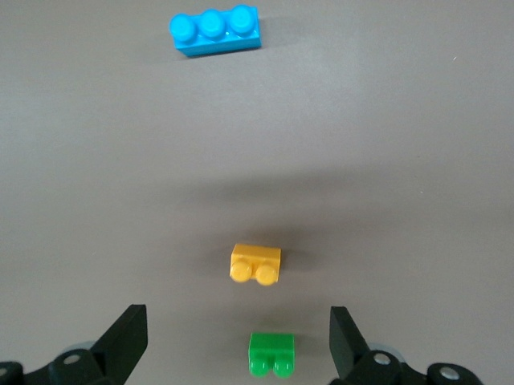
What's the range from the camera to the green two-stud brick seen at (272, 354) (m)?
0.421 metres
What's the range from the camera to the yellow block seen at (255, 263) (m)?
0.393 metres
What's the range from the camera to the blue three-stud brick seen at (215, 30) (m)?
0.328 metres
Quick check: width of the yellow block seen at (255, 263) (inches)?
2.4 inches
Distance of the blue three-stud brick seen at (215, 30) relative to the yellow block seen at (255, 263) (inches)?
10.7 inches
